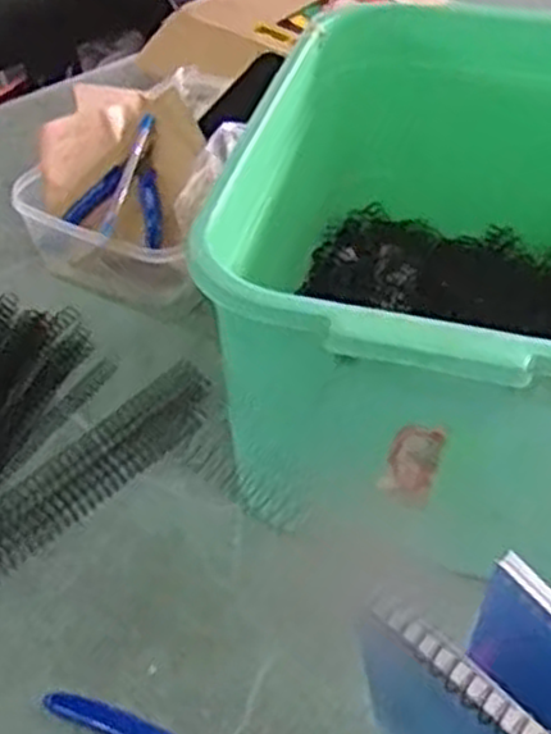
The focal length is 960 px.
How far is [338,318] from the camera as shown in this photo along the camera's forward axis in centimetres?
40.2

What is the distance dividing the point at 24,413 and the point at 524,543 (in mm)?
312

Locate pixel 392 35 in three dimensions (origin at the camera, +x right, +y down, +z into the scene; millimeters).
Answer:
(77, -219, 623)

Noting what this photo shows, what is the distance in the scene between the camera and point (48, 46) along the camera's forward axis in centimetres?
147.1

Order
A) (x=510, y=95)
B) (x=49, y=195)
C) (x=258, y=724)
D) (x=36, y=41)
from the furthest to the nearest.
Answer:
(x=36, y=41) → (x=49, y=195) → (x=510, y=95) → (x=258, y=724)

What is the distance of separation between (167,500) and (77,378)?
0.115 meters

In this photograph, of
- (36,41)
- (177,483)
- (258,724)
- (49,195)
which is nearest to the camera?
(258,724)

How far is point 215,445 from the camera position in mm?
599

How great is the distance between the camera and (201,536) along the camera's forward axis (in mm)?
555

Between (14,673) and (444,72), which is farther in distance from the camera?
(444,72)

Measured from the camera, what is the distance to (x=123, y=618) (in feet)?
1.687

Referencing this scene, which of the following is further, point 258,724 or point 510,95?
point 510,95

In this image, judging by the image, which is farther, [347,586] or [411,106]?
[411,106]

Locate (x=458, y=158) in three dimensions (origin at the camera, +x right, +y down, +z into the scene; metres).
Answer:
(0.133, -0.152, 0.695)

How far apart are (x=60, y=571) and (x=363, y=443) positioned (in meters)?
0.187

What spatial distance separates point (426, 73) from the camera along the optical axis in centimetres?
64.6

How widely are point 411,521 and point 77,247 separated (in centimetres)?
32.0

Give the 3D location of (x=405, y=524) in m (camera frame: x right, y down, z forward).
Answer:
(0.066, 0.080, 0.498)

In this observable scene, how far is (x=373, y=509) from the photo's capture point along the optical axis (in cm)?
50.3

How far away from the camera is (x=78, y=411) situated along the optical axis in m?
0.619

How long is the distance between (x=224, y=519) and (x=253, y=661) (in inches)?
3.49

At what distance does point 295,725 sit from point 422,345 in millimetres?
202

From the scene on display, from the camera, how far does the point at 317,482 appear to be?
519 millimetres
